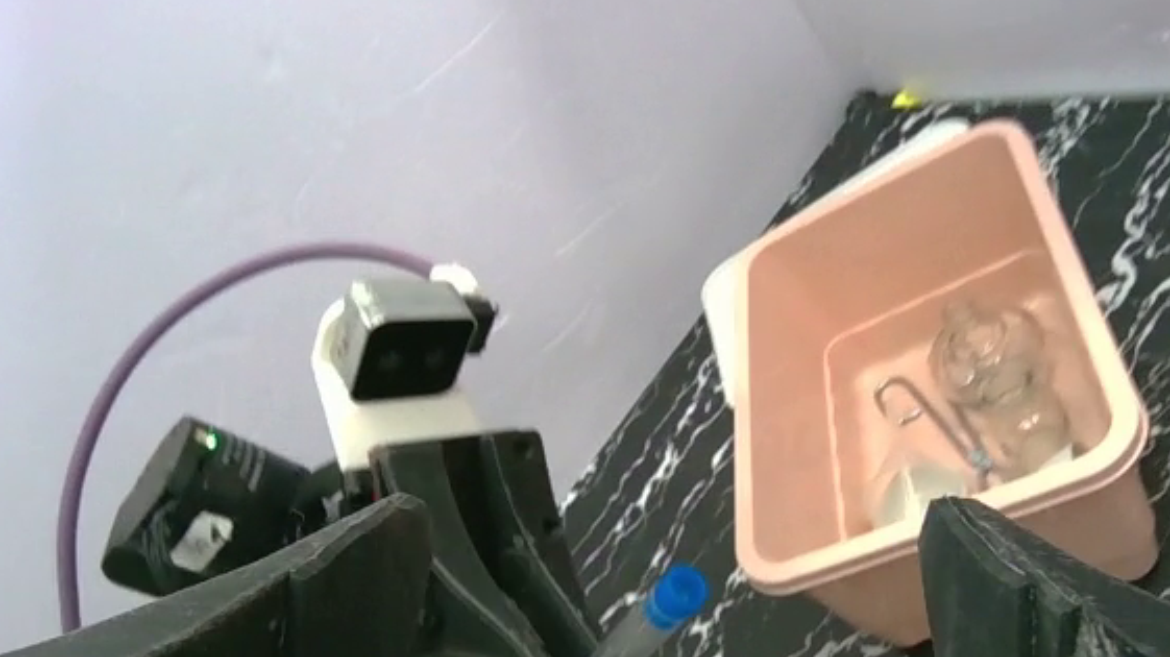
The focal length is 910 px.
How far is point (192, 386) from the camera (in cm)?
68.6
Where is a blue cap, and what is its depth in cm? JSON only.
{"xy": [674, 599], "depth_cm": 24.3}
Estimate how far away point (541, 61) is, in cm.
78.9
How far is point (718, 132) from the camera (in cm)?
91.4
